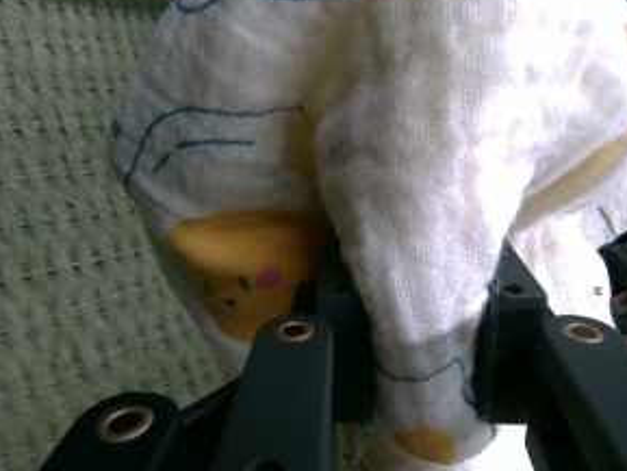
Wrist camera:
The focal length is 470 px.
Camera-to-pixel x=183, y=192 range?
The image puts pixel x=183, y=192 at a depth of 9.4 cm.

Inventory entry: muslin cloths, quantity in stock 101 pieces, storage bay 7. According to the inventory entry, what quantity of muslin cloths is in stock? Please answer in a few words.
101 pieces

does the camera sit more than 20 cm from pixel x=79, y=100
Yes

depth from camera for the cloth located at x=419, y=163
The distance from the camera to the cloth located at x=419, y=163 comes out to 6.9 cm.

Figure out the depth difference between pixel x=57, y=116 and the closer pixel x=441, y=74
With pixel x=441, y=74 set to zero depth, pixel x=57, y=116 sits at 23.5 cm.

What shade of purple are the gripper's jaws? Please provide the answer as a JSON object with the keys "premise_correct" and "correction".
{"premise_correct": false, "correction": "The gripper's jaws are black, not purple."}

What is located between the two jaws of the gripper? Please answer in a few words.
Part of the printed cloth

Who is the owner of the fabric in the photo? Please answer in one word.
Unknown

